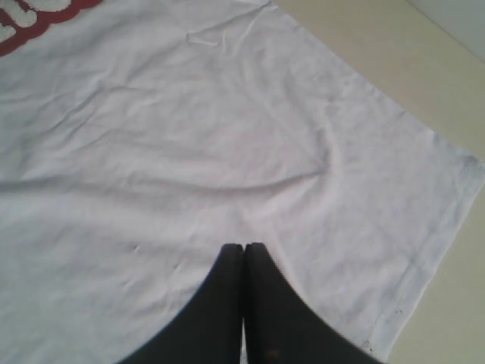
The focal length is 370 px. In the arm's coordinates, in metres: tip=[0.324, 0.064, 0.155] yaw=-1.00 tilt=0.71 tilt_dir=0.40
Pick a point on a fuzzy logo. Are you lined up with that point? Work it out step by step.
Fuzzy logo: at (26, 19)
Going straight down, the gripper lands at: (205, 285)
Error right in the image: about -0.161 m
Error up in the image: about 0.210 m
Image right, in the arm's axes = (cos(yaw), sin(yaw)) = (cos(-1.00), sin(-1.00)) = (0.540, -0.841)
Image up, in the arm's axes = (-sin(yaw), cos(yaw)) = (0.841, 0.540)
Move = error right * image right + error up * image up = -0.161 * (0.540, -0.841) + 0.210 * (0.841, 0.540) = (0.090, 0.249) m
New position = tip + move = (0.324, 0.064) + (0.090, 0.249) = (0.414, 0.313) m
Length of the move = sqrt(0.090^2 + 0.249^2) = 0.265 m
Lined up (within 0.02 m)? 0.265 >= 0.02, so no
